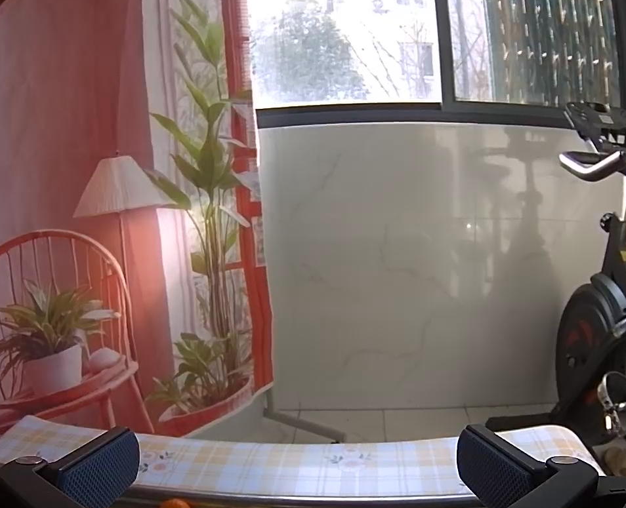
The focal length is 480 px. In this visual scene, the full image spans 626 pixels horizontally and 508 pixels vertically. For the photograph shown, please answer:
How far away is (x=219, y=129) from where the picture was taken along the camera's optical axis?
49.32 inches

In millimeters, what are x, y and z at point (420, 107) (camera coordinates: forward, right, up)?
(1572, 360, 499)

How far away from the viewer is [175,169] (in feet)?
3.738

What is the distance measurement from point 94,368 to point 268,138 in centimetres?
88.5

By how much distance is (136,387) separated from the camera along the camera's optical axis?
1074 millimetres

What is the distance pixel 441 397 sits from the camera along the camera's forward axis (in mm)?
1624

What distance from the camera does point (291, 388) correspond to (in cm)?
163.0

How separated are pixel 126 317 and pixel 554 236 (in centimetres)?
132.9

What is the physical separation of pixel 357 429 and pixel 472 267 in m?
0.658

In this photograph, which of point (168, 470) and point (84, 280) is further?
point (84, 280)

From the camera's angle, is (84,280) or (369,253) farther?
(369,253)

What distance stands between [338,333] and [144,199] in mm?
807

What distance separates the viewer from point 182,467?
24.24 inches

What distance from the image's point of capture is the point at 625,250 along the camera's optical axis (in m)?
1.073

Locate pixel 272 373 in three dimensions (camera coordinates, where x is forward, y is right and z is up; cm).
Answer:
(151.4, -12.7, -37.6)

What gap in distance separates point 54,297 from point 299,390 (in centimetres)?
96.3

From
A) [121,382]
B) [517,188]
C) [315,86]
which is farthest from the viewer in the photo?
[315,86]

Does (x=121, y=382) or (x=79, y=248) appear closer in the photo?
(x=79, y=248)

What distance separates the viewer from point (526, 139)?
4.796ft

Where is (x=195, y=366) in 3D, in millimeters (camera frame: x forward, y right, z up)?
(1227, -305, -290)

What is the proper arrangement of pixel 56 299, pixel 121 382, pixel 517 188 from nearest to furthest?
pixel 56 299, pixel 121 382, pixel 517 188

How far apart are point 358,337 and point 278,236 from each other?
42.3 cm

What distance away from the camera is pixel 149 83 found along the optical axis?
1051 mm
